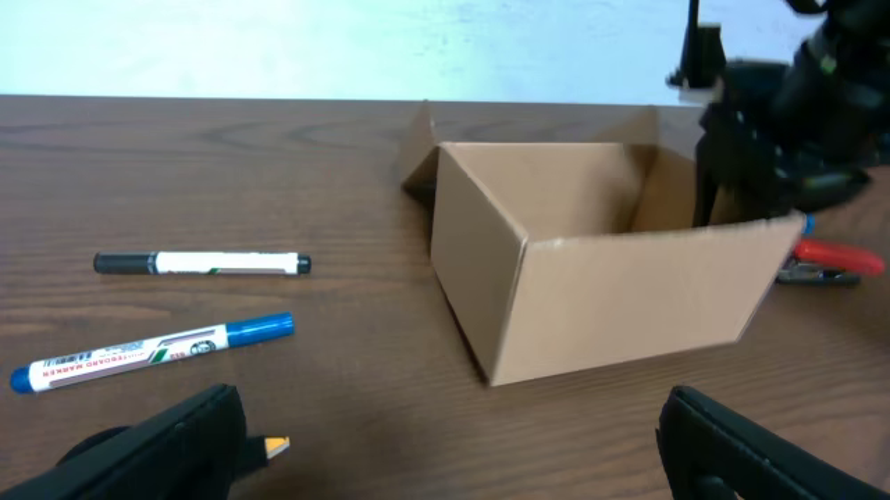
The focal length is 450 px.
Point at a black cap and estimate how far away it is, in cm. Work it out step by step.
Position in the image: (134, 263)
Edges: (93, 263), (153, 263)
Size in pixels = 153 - 93 = 60 px
Physical size ≈ 3.8 cm
Depth = focal length × physical size / size in pixels = 450 × 3.8 / 60 = 28.5 cm
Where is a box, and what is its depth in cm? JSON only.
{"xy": [588, 285], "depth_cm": 24.0}
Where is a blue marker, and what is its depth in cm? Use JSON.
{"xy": [73, 368], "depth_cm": 23.9}
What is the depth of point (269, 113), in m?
0.531
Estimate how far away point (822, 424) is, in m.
0.297
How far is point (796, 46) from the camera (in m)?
0.755
